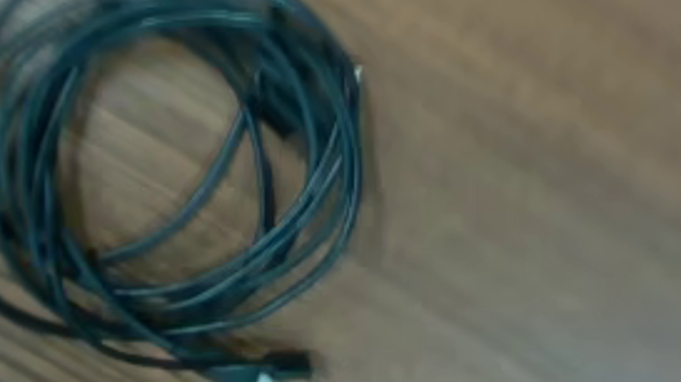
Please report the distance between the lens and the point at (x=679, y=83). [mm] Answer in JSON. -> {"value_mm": 330}
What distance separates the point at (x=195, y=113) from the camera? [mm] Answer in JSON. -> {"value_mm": 293}
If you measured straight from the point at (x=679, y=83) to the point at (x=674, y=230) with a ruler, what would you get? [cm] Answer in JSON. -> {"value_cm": 5.7}
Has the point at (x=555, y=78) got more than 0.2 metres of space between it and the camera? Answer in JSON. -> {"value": true}
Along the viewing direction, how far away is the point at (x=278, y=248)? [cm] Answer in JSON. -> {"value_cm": 29.5}
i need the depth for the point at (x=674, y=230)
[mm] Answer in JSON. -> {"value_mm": 328}
